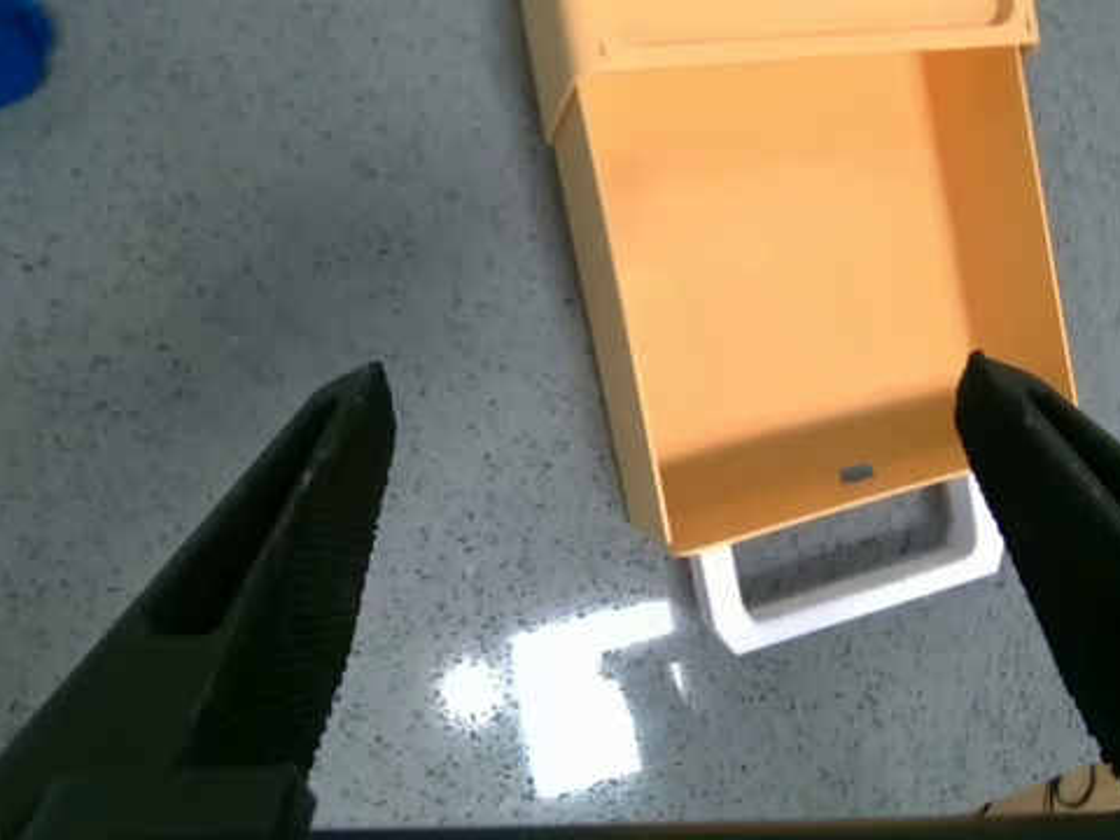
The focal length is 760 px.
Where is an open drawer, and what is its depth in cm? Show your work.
Location: (820, 257)
Endpoints: (591, 332), (1057, 282)
Span in the image = √((1057 − 591)² + (332 − 282)²) = 469 px
Physical span ≈ 20.0 cm
Distance = focal length × physical span ÷ span in the image = 760 × 20.0 ÷ 469 = 32.4 cm
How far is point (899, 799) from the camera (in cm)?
36.8
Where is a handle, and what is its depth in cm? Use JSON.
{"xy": [845, 591], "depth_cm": 33.1}
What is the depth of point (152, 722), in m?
0.06
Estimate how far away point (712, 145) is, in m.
0.34
